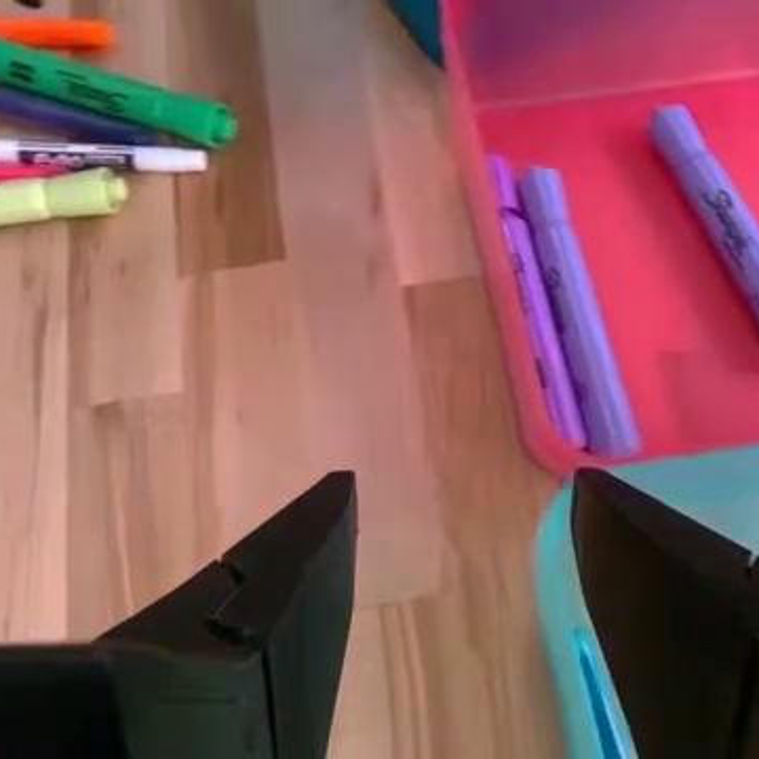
Horizontal centring requires the green marker near 22,66 to move toward the right.
to line up with the gripper, the yellow marker near 87,192 should go in the frame to the right.
Sliding the yellow marker near 87,192 over to the green marker near 22,66 would move it in the image in this vertical direction: up.
